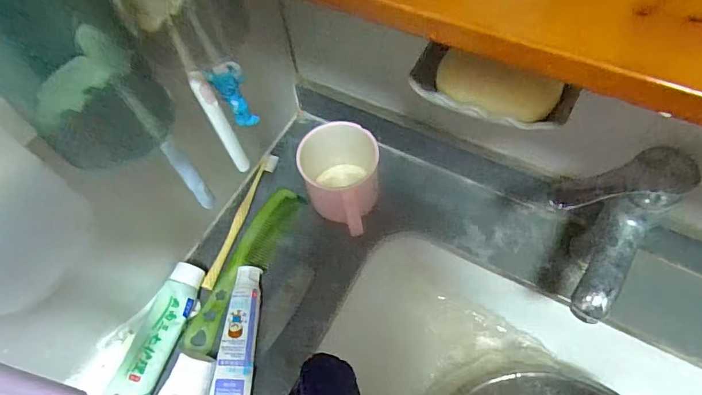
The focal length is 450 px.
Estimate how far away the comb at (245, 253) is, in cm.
51.0
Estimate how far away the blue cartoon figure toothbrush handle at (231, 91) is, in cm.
34.3
